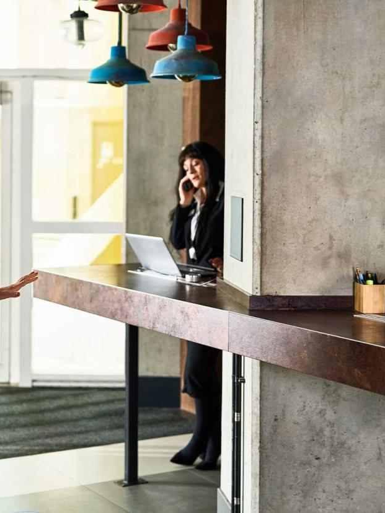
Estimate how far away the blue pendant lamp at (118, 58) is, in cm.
434.8
